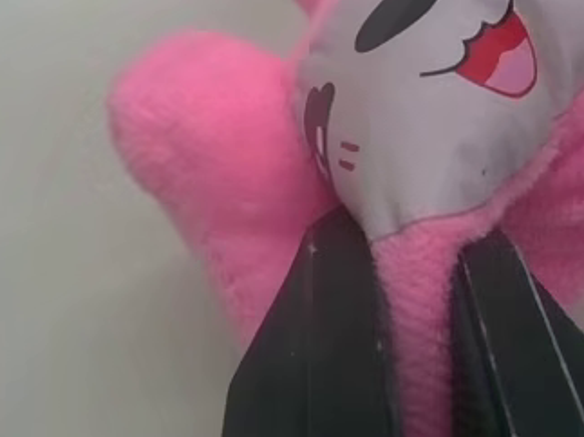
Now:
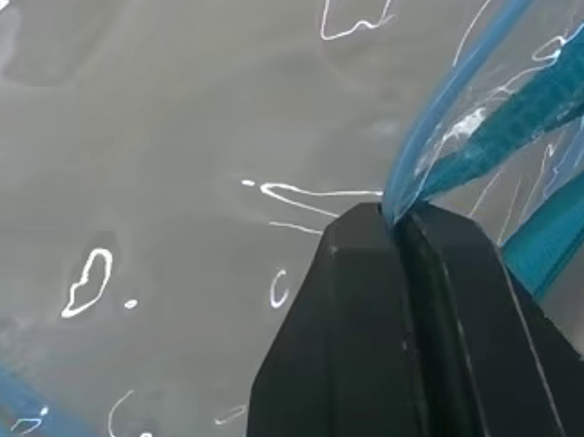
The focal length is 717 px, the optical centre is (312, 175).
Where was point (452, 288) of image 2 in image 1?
on the gripper
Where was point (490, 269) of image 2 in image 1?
on the gripper
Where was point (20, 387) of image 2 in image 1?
out of view
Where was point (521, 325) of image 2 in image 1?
on the gripper
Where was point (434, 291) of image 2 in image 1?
on the gripper
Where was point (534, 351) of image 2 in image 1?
on the gripper
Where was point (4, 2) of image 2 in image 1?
out of view
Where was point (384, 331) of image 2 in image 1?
on the gripper
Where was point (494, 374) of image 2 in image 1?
on the gripper
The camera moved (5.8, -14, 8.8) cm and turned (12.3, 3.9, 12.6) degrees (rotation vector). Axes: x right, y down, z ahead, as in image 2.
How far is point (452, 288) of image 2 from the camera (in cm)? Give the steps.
Same point in image 1: it moves with the camera, so can't triangulate
Estimated depth ≈ 6.9 cm
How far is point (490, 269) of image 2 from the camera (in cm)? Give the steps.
Same point in image 1: it moves with the camera, so can't triangulate
Estimated depth ≈ 7.1 cm
